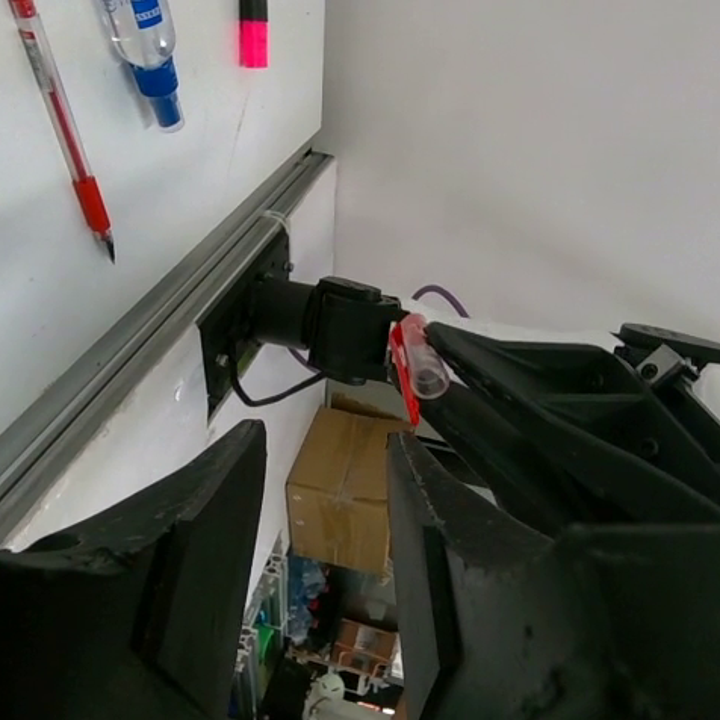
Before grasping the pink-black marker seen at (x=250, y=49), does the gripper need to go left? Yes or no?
yes
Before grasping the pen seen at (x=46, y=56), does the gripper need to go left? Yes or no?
yes
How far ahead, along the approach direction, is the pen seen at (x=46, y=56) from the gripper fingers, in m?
roughly 0.187 m
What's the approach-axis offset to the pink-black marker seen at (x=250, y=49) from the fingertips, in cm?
roughly 39.0 cm
